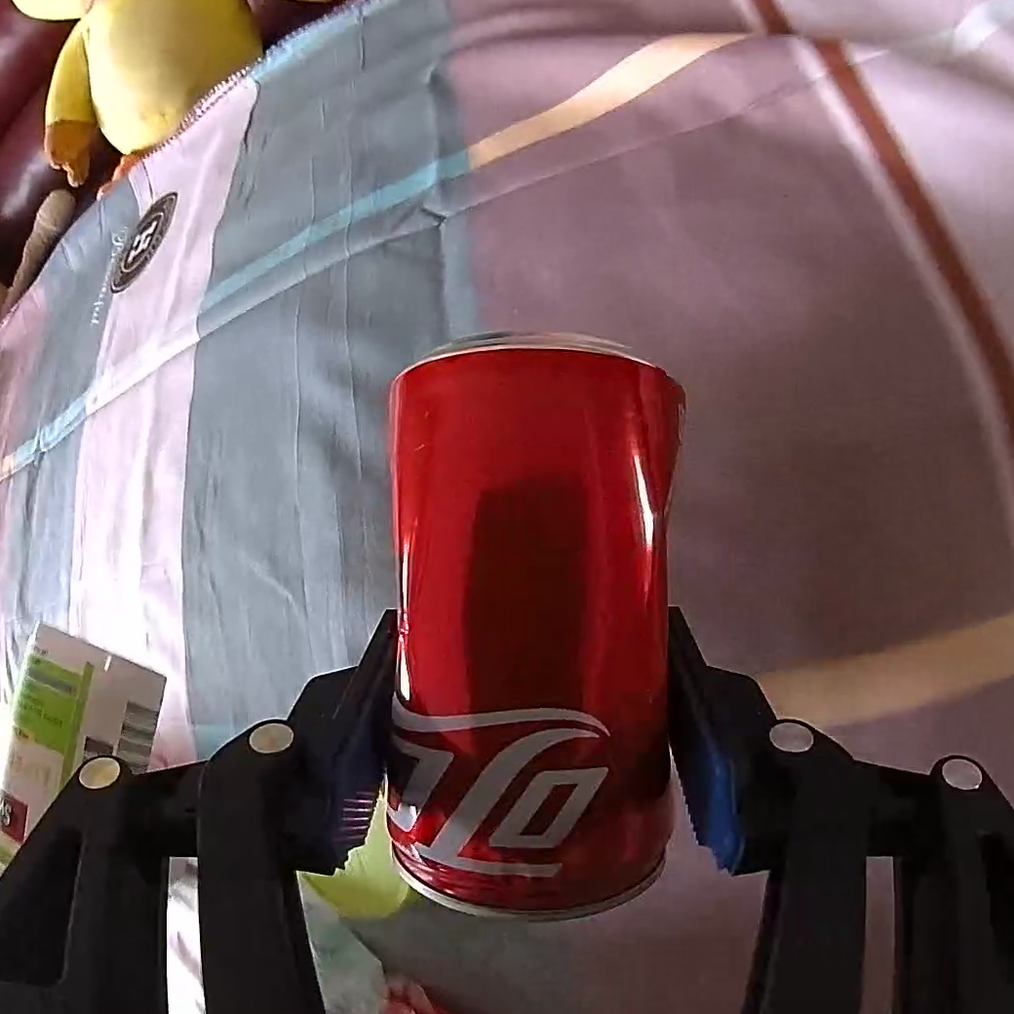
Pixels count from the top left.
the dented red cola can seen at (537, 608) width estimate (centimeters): 4
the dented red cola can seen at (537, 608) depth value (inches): 3
